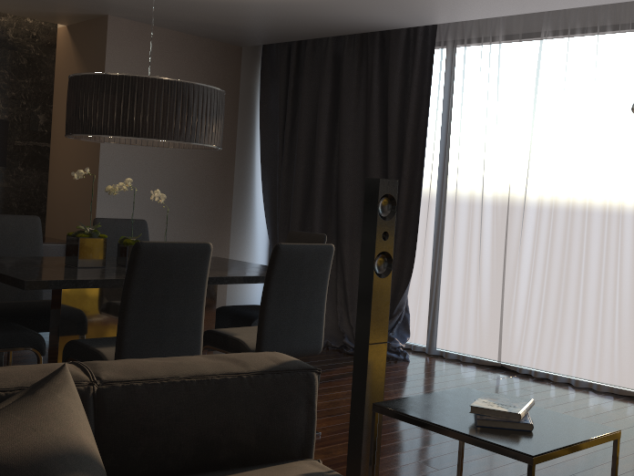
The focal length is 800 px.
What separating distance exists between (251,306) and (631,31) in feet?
10.0

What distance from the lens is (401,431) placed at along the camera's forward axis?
4.19 meters

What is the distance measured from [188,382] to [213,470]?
0.27 metres

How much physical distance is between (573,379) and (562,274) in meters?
0.73

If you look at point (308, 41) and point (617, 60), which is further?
point (308, 41)

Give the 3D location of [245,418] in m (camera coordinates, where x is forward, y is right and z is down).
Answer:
(2.37, -0.21, 0.52)

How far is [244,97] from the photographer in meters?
7.36

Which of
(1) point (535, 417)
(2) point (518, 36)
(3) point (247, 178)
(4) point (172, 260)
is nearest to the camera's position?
(1) point (535, 417)

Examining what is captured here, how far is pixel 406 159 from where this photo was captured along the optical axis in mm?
6231

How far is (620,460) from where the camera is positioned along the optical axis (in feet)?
12.7

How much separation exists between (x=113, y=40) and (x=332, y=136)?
6.29 feet

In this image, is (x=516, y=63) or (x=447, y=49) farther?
(x=447, y=49)

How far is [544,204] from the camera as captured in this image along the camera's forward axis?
561 cm

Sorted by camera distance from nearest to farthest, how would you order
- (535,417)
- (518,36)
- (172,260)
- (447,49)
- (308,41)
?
1. (535,417)
2. (172,260)
3. (518,36)
4. (447,49)
5. (308,41)

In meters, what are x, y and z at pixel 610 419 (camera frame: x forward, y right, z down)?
(4.63, 1.72, 1.07)

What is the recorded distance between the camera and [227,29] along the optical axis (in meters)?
6.56

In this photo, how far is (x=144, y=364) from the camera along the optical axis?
237 cm

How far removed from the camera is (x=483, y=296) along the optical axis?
5.94 meters

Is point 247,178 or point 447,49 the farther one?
point 247,178

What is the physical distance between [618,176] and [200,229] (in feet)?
11.8

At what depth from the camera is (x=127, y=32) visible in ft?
21.3

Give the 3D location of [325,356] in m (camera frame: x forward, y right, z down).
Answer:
(6.08, 0.07, 0.89)

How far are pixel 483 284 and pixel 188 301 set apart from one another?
304 cm
